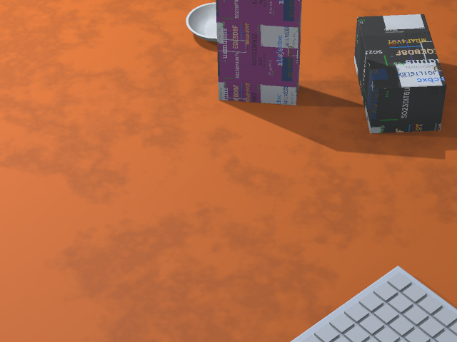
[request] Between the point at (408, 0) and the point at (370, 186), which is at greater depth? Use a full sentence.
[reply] Comparing how far the point at (408, 0) and the point at (370, 186) are from the camera, the farther is the point at (408, 0).
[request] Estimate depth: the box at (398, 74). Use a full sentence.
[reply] The box at (398, 74) lies at roughly 1.21 m from the camera.
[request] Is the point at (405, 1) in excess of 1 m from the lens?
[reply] Yes
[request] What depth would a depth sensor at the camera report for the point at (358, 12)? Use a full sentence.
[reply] The point at (358, 12) sits 1.41 m from the camera.
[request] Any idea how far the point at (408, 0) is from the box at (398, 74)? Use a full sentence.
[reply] The actual distance between the point at (408, 0) and the box at (398, 74) is close to 0.25 m.
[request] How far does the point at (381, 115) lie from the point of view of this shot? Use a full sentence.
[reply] The point at (381, 115) appears at a camera distance of 1.22 m.
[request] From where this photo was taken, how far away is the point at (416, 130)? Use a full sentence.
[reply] The point at (416, 130) lies at roughly 1.24 m from the camera.
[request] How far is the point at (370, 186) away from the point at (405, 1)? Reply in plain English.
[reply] Straight-line distance, the point at (370, 186) to the point at (405, 1): 0.35 m.
